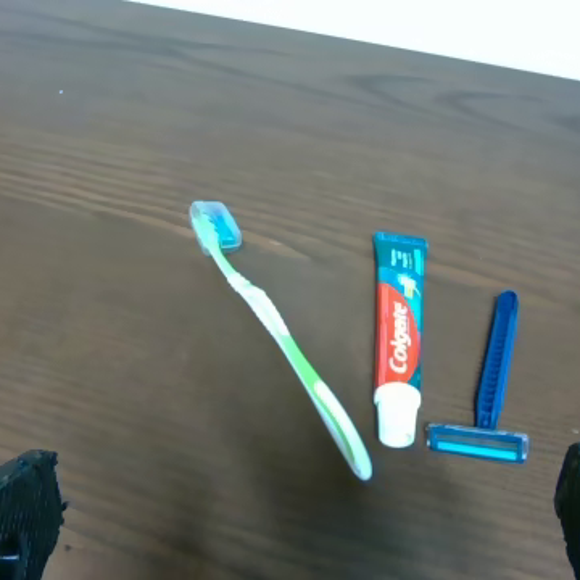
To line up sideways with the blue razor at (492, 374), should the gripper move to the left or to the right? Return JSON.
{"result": "right"}
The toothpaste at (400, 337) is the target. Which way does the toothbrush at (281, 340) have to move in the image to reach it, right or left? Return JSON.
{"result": "right"}
